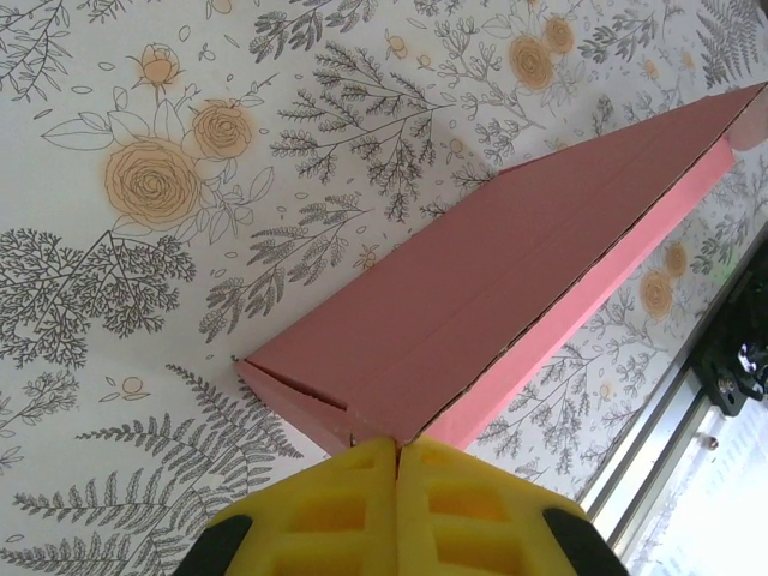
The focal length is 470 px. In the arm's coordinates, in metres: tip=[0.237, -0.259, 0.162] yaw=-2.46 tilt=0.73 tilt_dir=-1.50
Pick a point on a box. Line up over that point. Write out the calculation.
Box: pixel (504, 275)
Where the gripper would land: (339, 434)
Gap right in the image ≈ 0.055 m
Gap up in the image ≈ 0.046 m
Image right, in the arm's axes = (cos(yaw), sin(yaw)) = (cos(-2.46), sin(-2.46)) = (-0.777, -0.630)
Image up, in the arm's axes = (-sin(yaw), cos(yaw)) = (0.630, -0.777)
Move = gap right × image right + gap up × image up = 0.055 × (-0.777, -0.630) + 0.046 × (0.630, -0.777) = (-0.014, -0.070) m
Target = tip + move = (0.237, -0.259) + (-0.014, -0.070) = (0.223, -0.329) m
Length of the move = √((-0.014)² + (-0.070)²) = 0.071 m
Lined up before moving (within 0.02 m)? 0.071 ≥ 0.02, so no
